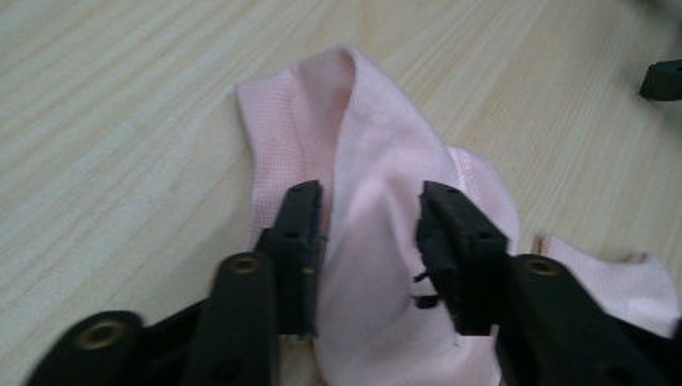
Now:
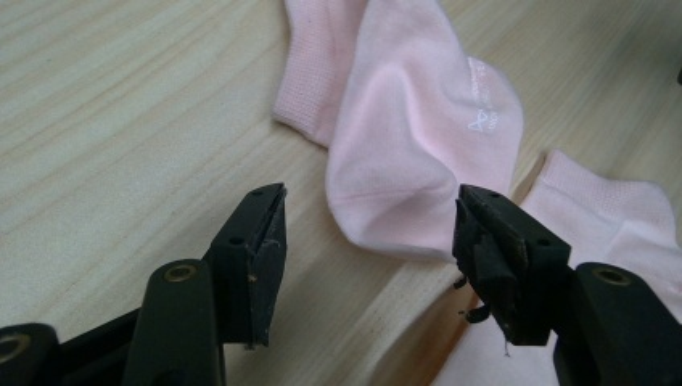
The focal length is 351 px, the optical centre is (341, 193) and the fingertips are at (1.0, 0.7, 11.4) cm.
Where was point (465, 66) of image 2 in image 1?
[450, 162]
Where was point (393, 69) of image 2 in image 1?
[372, 185]
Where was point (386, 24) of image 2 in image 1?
[363, 142]
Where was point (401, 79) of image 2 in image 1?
[383, 195]
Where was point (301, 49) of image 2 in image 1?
[267, 175]
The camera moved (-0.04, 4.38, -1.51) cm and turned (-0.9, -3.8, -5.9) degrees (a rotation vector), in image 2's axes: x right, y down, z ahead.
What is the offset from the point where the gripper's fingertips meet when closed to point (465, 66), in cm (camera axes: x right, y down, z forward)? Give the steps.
Match in image 1: (450, 162)
Lens distortion: small
With the camera's turn undone = (450, 162) rotated by (0.9, 3.8, 5.9) degrees = (479, 169)
Shift in y = 169 - 66 = 103 px
Pixels from centre = 169 - 193 = -24 px
Depth = (focal length * move down - pixels from centre * move ahead) / shift = (351 * 4.38 - (-24) * (-1.51)) / 103 = (1537.38 - 36.24) / 103 = 1501.14 / 103 = 14.6 cm
Right of the camera = (x - centre x) * depth / focal length = (465 - 341) * 14.6 / 351 = 5.2 cm
Down from the camera = (y - centre y) * depth / focal length = (66 - 193) * 14.6 / 351 = -5.3 cm
From the fingertips = (right, down, depth) - fingertips = (5.2, -5.3, 14.6) - (1.0, 0.7, 11.4) = (4.2, -6.0, 3.2) cm
If I closed now, would that point be between the fingertips? no
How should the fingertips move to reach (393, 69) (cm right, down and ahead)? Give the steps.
Match in image 1: (372, 185)
Lens distortion: small
With the camera's turn undone = (372, 185) rotated by (0.9, 3.8, 5.9) degrees = (397, 184)
Shift in y = 184 - 69 = 115 px
Pixels from centre = 184 - 193 = -9 px
Depth = (focal length * move down - pixels from centre * move ahead) / shift = (351 * 4.38 - (-9) * (-1.51)) / 115 = (1537.38 - 13.59) / 115 = 1523.79 / 115 = 13.3 cm
Right of the camera = (x - centre x) * depth / focal length = (393 - 341) * 13.3 / 351 = 2.0 cm
Down from the camera = (y - centre y) * depth / focal length = (69 - 193) * 13.3 / 351 = -4.7 cm
From the fingertips = (right, down, depth) - fingertips = (2.0, -4.7, 13.3) - (1.0, 0.7, 11.4) = (1.0, -5.4, 1.9) cm
If I closed now, would that point be between the fingertips? no
